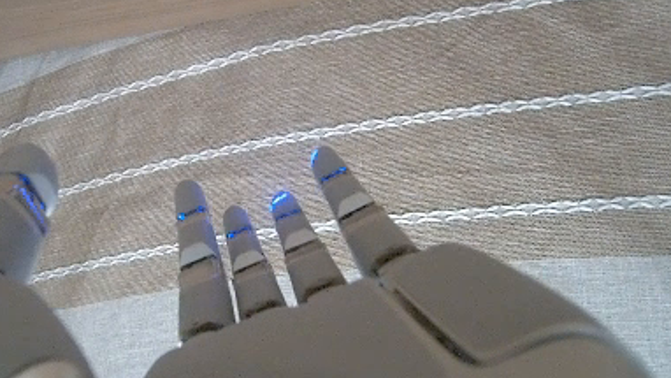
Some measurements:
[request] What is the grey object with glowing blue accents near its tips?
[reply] A robotic hand
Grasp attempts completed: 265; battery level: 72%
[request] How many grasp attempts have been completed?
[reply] A total of 265 grasp attempts have been completed.
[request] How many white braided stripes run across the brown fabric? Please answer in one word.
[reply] Three
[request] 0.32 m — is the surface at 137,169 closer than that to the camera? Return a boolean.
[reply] false
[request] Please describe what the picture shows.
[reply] A grey robotic hand with blue lights on its fingers is held over a brown woven fabric with white braided stripes.
